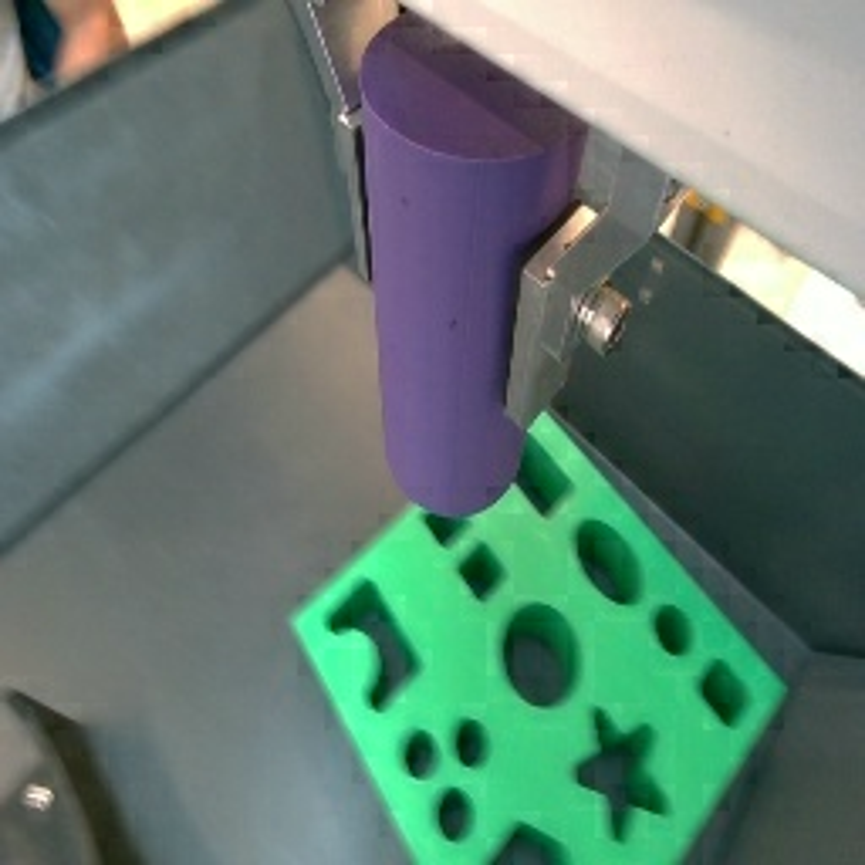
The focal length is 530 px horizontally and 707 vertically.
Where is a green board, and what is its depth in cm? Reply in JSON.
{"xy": [532, 677], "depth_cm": 38.3}
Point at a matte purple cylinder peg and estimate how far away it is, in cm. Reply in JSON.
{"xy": [467, 167], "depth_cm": 10.4}
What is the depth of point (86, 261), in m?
0.444
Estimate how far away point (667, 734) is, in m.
0.325
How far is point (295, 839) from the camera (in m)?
0.346
